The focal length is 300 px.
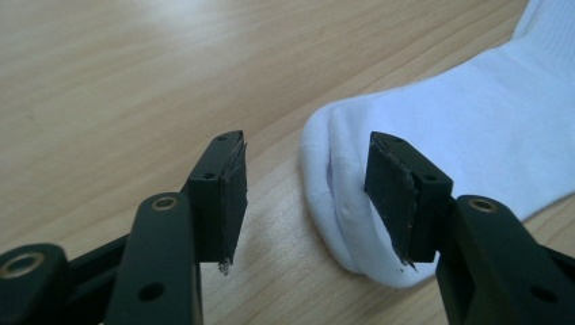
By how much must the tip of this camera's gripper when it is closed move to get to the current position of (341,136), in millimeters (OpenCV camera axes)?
(20, -8, 30)

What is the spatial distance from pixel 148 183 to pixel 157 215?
3.30 inches

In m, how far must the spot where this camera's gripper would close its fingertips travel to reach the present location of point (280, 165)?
0.042

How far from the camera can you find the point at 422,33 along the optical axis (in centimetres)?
19.1

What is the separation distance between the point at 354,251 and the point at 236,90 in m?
0.108

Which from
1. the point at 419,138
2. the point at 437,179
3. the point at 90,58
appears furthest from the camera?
the point at 90,58

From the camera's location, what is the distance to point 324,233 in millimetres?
130

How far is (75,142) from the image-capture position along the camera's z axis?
154 millimetres

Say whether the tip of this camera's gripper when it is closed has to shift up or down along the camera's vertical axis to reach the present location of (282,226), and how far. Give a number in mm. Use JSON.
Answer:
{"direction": "down", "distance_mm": 34}

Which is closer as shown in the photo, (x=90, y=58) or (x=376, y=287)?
(x=376, y=287)

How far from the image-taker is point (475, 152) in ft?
0.496

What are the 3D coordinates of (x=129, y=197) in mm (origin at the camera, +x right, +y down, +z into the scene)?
(-76, 16, 141)

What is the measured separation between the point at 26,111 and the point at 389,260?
206 mm

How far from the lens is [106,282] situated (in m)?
0.064

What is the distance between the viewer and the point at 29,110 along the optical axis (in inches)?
6.46

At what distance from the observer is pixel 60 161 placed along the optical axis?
5.88 inches

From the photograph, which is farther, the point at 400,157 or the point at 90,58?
the point at 90,58

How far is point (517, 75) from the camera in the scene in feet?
0.572

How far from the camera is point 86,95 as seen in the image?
16.9 cm

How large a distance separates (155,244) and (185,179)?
88 mm

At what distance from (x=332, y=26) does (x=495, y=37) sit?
10.5 centimetres

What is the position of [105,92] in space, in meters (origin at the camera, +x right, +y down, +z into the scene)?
(-0.106, -0.041, 0.170)

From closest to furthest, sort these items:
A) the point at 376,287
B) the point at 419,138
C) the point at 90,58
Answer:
the point at 376,287 < the point at 419,138 < the point at 90,58

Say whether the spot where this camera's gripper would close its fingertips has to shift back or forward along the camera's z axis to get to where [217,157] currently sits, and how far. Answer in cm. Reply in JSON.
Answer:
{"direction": "back", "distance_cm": 1.9}

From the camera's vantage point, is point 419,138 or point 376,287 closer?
point 376,287

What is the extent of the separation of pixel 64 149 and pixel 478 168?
213mm

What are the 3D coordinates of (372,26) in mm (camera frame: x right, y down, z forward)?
(56, -91, 195)
